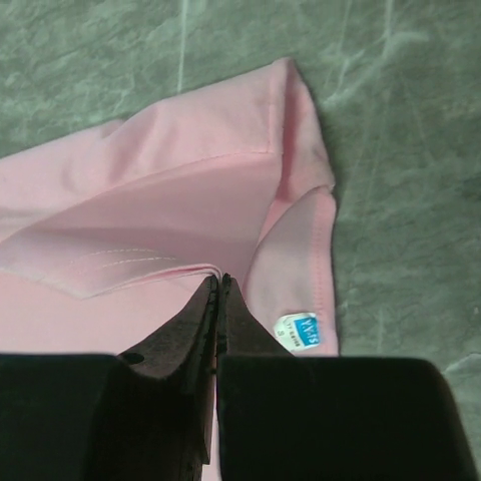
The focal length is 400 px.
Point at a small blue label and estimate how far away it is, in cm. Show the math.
Position in the image: (308, 325)
Opposite edges: (304, 318), (311, 344)
Span in pixels = √((311 − 304)² + (344 − 318)²) = 27 px
Real span ≈ 1.8 cm
Distance from the camera = focal length × real span / span in pixels = 400 × 1.8 / 27 = 26.7 cm
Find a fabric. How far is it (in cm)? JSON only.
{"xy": [44, 250], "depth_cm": 27.7}
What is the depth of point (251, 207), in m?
0.241
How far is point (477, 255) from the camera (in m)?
0.226
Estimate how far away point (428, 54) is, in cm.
21.2
